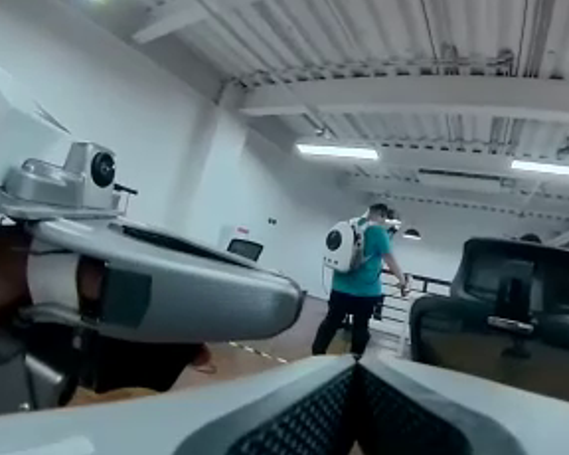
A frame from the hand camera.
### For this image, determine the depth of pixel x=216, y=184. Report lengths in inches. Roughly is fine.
~156 in.

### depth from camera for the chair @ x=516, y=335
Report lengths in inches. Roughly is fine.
~17 in.

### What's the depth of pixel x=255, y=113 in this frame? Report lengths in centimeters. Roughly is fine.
~389 cm.

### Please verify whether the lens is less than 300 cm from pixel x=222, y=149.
No.

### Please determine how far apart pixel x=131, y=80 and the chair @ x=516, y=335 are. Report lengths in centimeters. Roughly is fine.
~382 cm.

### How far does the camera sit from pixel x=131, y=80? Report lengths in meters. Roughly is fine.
~3.04 m.

